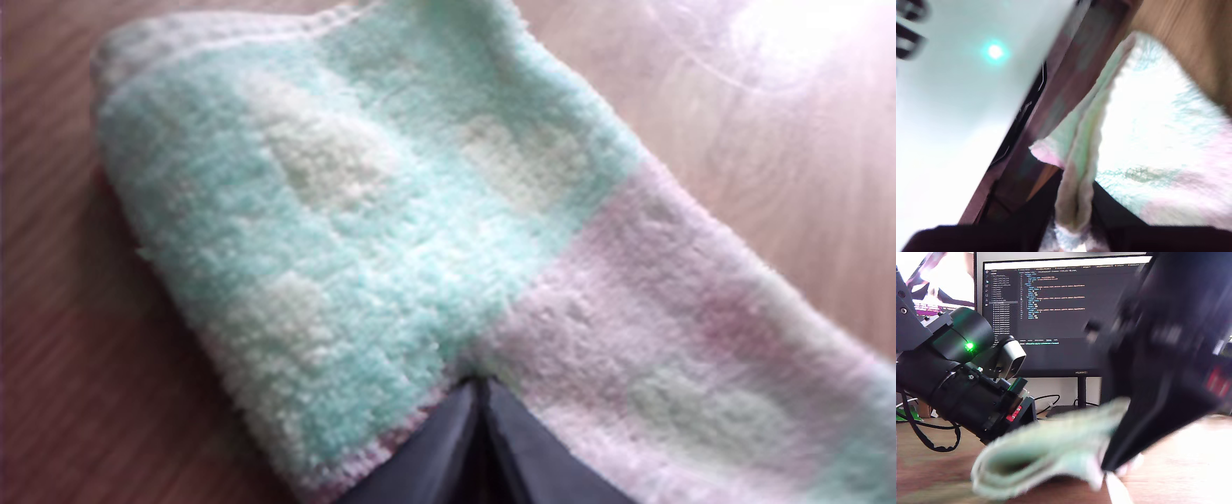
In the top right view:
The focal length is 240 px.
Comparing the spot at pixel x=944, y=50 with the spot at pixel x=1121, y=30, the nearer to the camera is the spot at pixel x=944, y=50.
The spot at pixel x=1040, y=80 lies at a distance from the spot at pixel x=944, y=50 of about 5.5 cm.
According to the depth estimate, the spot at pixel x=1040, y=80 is 14.7 cm from the camera.
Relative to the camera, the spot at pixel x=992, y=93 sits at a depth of 13.8 cm.
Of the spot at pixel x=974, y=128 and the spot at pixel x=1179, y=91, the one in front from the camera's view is the spot at pixel x=974, y=128.
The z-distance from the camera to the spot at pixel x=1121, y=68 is 14.2 cm.
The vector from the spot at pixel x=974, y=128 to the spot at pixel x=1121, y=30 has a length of 11.3 cm.
